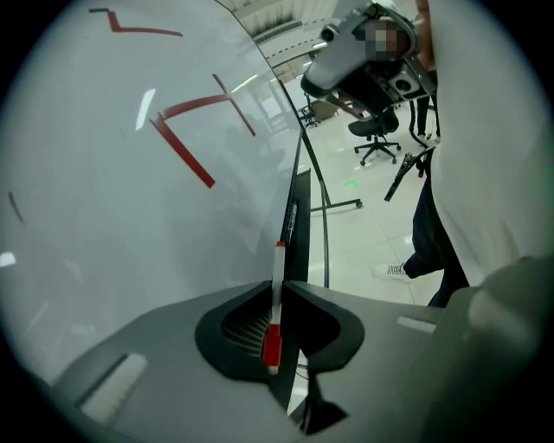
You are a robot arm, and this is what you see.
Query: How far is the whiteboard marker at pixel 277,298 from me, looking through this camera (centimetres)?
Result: About 10.1 cm.
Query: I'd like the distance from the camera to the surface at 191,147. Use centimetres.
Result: The surface at 191,147 sits about 9.7 cm away.
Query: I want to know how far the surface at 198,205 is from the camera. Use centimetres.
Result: I'd estimate 9.9 cm.
